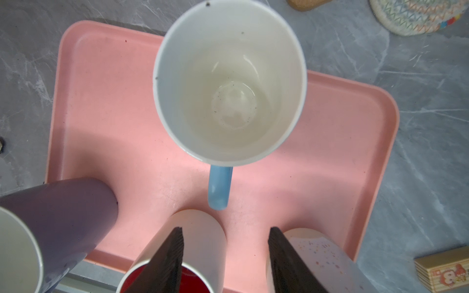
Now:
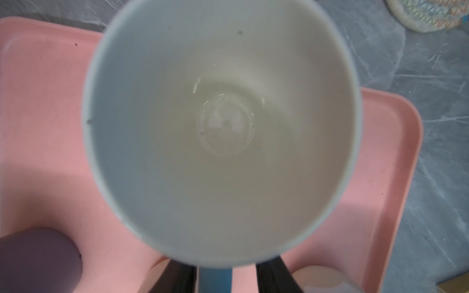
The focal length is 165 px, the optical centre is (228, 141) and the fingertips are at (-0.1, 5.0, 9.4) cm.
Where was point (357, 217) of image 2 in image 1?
[341, 191]
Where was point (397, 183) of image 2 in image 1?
[376, 163]
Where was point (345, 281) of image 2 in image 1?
[324, 237]
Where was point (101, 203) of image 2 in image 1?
[136, 163]
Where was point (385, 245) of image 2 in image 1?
[364, 215]
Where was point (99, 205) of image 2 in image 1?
[134, 164]
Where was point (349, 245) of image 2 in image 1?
[333, 214]
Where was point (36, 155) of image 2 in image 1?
[91, 122]
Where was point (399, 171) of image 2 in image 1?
[378, 153]
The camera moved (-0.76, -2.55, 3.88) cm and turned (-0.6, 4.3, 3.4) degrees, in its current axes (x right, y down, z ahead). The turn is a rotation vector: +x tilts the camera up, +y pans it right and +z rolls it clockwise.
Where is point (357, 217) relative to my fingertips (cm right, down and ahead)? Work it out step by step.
In image 1: (341, 191)
Lens distortion: small
Without the rotation = (341, 191) rotated by (0.6, -4.3, -3.4) degrees = (326, 181)
Shift in y = 181 - 217 = -36 px
Pixels from centre = 181 - 141 = 40 px
Depth = (focal length * move down - pixels from centre * move ahead) / shift = (165 * (-2.55) - 40 * 3.88) / (-36) = (-420.75 - 155.2) / (-36) = -575.95 / (-36) = 16.0 cm
Right of the camera ≈ 12.5 cm
Down from the camera ≈ 6.9 cm
From the fingertips = (right, down, depth) - fingertips = (12.5, 6.9, 16.0) - (-0.1, 5.0, 9.4) = (12.6, 1.9, 6.6) cm
Would the fingertips close on that exact spot? no
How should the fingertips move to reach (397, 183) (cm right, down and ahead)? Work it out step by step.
In image 1: (376, 163)
Lens distortion: small
Without the rotation = (376, 163) rotated by (0.6, -4.3, -3.4) degrees = (356, 152)
Shift in x = 356 - 397 = -41 px
Pixels from centre = 356 - 228 = 128 px
Depth = (focal length * move right - pixels from centre * move ahead) / shift = (165 * (-0.76) - 128 * 3.88) / (-41) = (-125.4 - 496.64) / (-41) = -622.04 / (-41) = 15.2 cm
Right of the camera ≈ 15.6 cm
Down from the camera ≈ 3.6 cm
From the fingertips = (right, down, depth) - fingertips = (15.6, 3.6, 15.2) - (-0.1, 5.0, 9.4) = (15.7, -1.4, 5.8) cm
Would the fingertips close on that exact spot? no
